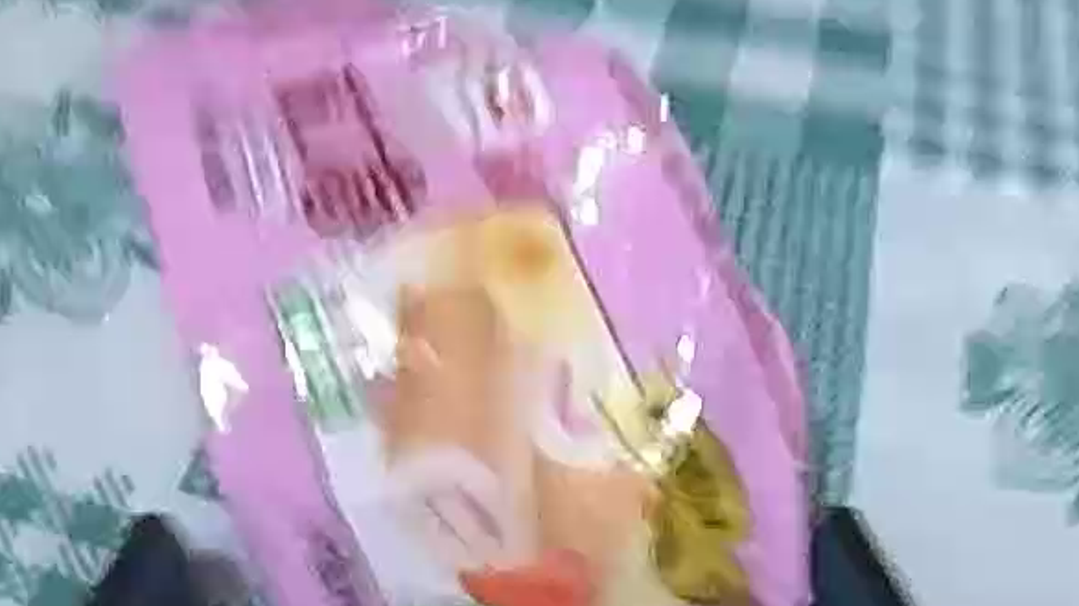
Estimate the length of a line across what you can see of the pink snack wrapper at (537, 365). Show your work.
Physical size ≈ 6.6 cm
Opposite edges: (220, 484), (748, 286)
Apparent size = √((748 − 220)² + (484 − 286)²) = 564 px
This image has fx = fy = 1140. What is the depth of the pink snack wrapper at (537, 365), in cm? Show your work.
Depth = focal length × physical size ÷ apparent size = 1140 × 6.6 ÷ 564 = 13.3 cm
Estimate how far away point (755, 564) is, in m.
0.115
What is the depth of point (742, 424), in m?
0.124
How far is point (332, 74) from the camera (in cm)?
16.2
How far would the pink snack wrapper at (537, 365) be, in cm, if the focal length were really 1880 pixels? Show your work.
Depth = focal length × physical size ÷ apparent size = 1880 × 6.6 ÷ 564 = 22.0 cm
